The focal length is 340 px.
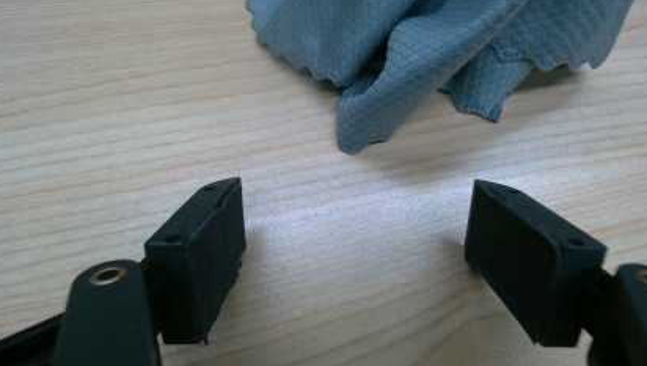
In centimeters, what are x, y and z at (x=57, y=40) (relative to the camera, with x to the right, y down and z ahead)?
(-11.7, -6.3, 14.8)

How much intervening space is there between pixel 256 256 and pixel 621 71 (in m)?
0.16

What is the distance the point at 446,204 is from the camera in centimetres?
11.0

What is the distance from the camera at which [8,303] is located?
9.3 cm

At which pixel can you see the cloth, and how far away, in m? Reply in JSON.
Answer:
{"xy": [429, 47], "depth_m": 0.095}

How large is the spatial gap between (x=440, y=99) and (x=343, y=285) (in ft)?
0.27

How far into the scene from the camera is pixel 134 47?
146 mm

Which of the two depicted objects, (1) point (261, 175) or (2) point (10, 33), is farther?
(2) point (10, 33)

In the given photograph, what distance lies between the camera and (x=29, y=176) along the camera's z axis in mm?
113

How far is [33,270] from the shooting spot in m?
0.10

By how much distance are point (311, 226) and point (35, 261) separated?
8.2 cm

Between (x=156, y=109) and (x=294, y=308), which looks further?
(x=156, y=109)

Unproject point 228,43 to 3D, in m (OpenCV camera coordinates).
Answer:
(-0.042, -0.061, 0.148)

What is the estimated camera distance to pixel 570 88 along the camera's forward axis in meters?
0.14

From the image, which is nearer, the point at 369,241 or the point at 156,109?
the point at 369,241

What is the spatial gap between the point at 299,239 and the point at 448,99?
0.265 ft

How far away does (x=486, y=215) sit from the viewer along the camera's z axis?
0.08m

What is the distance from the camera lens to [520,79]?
12.6 centimetres
